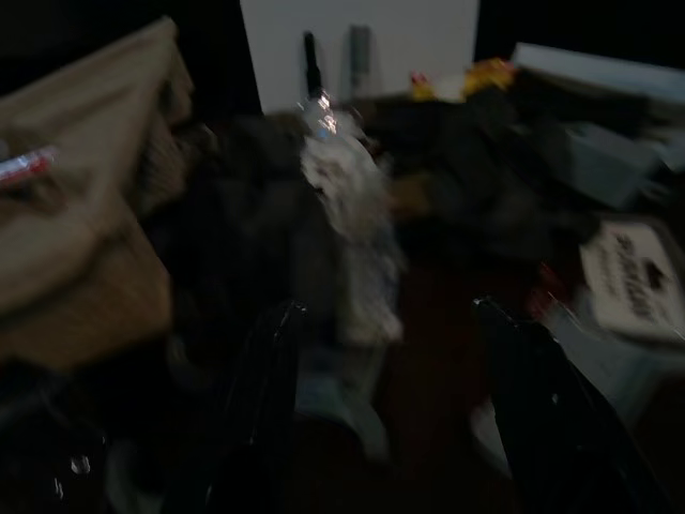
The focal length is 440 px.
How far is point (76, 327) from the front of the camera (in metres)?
0.151

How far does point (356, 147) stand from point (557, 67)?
23.6 cm

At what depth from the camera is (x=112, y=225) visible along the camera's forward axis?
5.40 inches

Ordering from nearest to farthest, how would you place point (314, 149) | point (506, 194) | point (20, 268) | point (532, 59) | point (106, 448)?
point (20, 268) → point (106, 448) → point (506, 194) → point (314, 149) → point (532, 59)

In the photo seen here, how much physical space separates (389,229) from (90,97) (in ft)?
0.598

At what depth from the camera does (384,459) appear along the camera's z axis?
0.662ft

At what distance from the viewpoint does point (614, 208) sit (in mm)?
283

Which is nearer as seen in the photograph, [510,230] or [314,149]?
[510,230]

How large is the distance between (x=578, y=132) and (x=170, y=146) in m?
0.264

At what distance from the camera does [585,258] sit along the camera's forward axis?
0.276 m

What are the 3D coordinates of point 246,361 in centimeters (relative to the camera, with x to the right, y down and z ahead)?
(-1.9, 2.0, 8.2)

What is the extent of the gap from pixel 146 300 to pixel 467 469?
0.511ft

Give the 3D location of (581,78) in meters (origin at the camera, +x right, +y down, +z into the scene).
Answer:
(0.222, -0.167, 0.411)

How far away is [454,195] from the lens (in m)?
0.261

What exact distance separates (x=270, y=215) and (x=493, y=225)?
0.450ft

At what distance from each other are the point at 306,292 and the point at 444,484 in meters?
0.106

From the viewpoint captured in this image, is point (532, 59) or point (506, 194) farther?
point (532, 59)

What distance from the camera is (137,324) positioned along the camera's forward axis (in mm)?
157

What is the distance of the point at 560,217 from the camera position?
0.293 m

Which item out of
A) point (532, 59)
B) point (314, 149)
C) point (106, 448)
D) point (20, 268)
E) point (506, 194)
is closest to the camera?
point (20, 268)

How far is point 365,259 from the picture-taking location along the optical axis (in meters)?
0.235

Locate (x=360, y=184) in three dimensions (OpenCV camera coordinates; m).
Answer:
(0.007, -0.039, 0.245)

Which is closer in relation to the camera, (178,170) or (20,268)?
(20,268)
